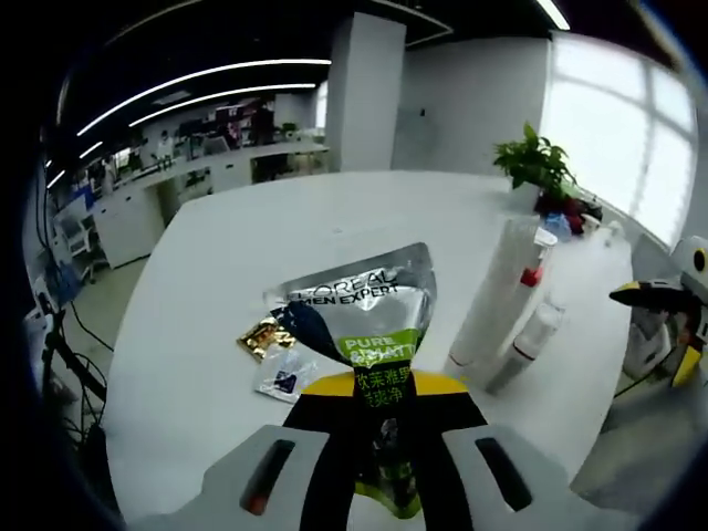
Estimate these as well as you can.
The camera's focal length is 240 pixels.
Depth difference? the spot at pixel (235, 249) vs. the spot at pixel (326, 295). Report lengths in m.

The spot at pixel (235, 249) is farther by 0.32 meters.

Tell me the distance between the spot at pixel (321, 124) and the spot at pixel (454, 314). Report lengths in m.

5.09 meters or so.

Depth reading at the spot at pixel (443, 158)? Report lengths in m.

2.67 meters.

